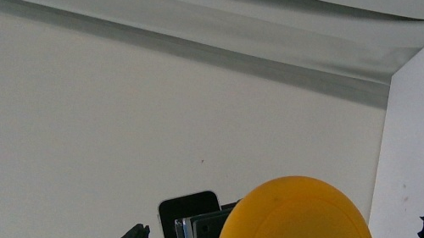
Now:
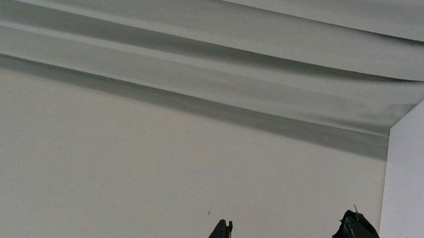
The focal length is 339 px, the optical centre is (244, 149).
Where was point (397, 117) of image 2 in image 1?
[400, 63]
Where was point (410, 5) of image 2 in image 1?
out of view
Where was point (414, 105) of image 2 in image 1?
[419, 49]
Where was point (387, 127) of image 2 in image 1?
[389, 74]
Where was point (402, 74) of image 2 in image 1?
[410, 11]
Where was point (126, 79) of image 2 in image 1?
[114, 18]
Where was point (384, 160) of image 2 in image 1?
[384, 109]
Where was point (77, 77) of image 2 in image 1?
[61, 18]
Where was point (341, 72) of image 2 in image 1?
[344, 9]
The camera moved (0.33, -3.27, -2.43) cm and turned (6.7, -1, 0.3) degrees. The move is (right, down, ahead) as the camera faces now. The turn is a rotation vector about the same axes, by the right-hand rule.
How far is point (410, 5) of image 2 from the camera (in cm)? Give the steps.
In image 1: out of view, so can't triangulate
Estimated depth ≈ 46.6 cm
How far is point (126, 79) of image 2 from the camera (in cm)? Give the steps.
In image 1: (114, 18)
Lens distortion: small
With the camera's turn undone = (114, 18) rotated by (-6.7, 1, -0.3) degrees = (125, 63)
Parallax in y = 63 - 79 = -16 px
Pixels from centre = 63 - 149 = -86 px
Depth = (focal length · move down - pixels from centre · move ahead) / parallax = (339 · (-3.27) - (-86) · (-2.43)) / (-16) = (-1108.53 - 208.98) / (-16) = -1317.51 / (-16) = 82.3 cm
